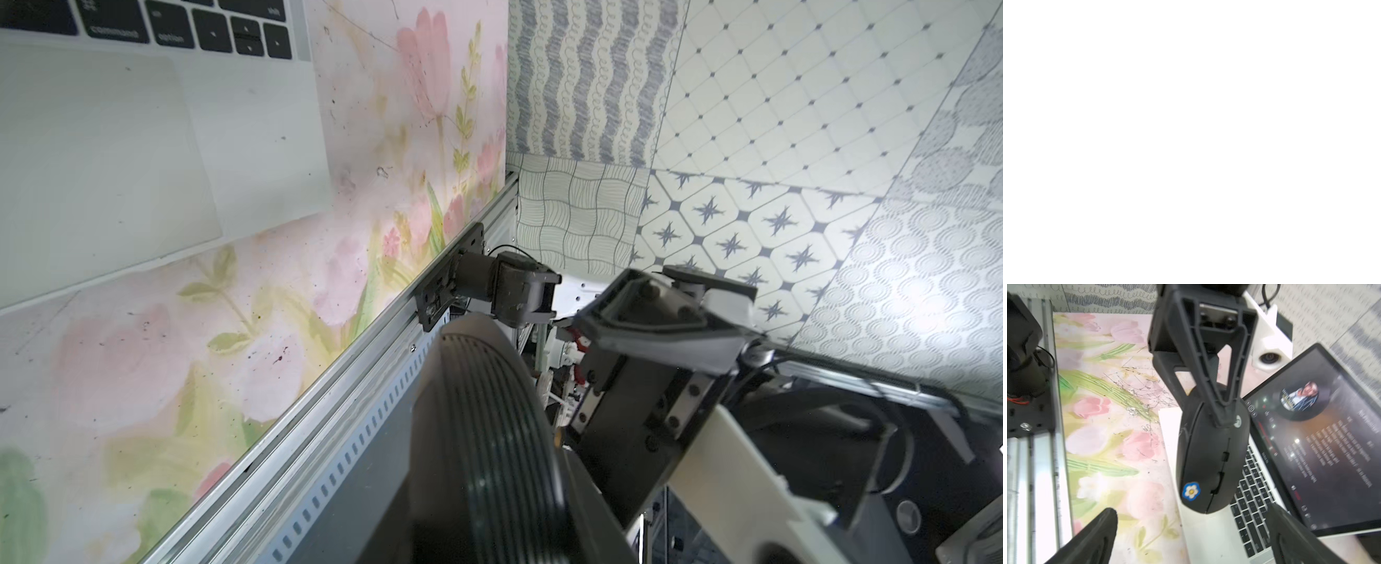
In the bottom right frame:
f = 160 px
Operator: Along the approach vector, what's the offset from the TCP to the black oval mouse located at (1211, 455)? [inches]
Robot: 1.2in
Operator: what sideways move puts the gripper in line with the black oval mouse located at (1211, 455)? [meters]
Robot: right 0.014m
